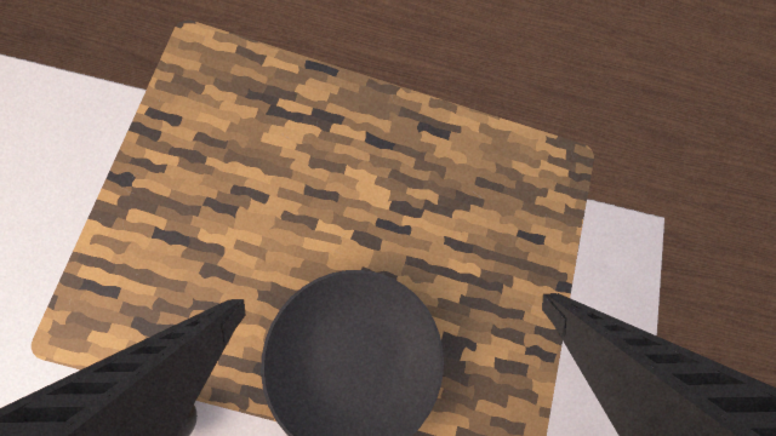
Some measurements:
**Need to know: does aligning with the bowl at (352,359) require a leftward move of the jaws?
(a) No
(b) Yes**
b

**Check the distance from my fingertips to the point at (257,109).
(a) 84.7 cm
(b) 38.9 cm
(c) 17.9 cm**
b

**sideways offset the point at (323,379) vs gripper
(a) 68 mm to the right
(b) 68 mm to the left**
b

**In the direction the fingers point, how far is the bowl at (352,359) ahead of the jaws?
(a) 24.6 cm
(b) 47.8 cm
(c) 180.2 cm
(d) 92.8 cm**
a

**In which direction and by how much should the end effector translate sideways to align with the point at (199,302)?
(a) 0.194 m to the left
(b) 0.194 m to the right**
a

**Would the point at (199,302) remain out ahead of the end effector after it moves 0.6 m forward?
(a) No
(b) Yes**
a

